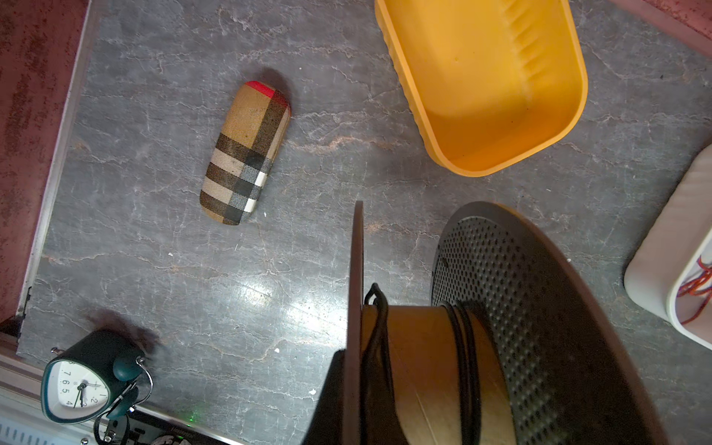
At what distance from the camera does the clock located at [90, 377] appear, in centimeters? 30 centimeters from the camera.
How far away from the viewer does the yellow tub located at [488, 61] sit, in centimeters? I'd estimate 30 centimeters.
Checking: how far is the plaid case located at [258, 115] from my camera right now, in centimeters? I'd estimate 28 centimeters.
